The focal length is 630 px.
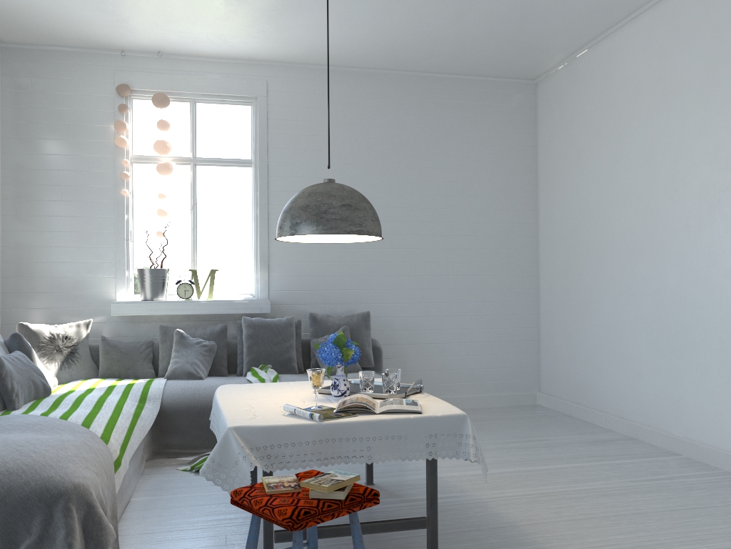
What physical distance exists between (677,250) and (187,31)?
4.64 meters

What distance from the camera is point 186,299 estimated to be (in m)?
6.23

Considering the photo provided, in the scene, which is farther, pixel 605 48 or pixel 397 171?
pixel 397 171

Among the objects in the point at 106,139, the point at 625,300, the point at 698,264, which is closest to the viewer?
the point at 698,264

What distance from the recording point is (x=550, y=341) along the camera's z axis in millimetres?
6949

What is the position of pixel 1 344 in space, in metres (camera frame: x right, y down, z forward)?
(-2.62, 0.42, 4.55)

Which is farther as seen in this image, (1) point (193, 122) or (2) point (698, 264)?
(1) point (193, 122)

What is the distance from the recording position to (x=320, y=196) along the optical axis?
3.27 meters

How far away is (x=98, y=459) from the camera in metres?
3.30

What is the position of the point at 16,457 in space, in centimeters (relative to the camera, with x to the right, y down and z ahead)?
(-164, 81, 297)

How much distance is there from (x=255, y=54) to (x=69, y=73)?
1795 millimetres

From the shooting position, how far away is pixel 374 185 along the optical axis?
6809mm

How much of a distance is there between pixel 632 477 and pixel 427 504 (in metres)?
2.09

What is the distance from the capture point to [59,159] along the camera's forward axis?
6113 mm

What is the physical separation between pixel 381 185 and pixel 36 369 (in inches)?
150

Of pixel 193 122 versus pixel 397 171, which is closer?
pixel 193 122

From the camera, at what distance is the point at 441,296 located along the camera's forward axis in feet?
22.9

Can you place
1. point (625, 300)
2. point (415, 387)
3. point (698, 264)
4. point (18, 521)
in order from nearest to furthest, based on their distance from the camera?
point (18, 521) → point (415, 387) → point (698, 264) → point (625, 300)

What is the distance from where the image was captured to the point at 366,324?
20.7ft

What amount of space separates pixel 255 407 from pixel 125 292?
139 inches

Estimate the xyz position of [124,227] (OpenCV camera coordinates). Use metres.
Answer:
(-2.37, -0.57, 6.23)

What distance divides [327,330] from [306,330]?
513 mm

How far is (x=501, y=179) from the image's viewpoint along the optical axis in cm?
714
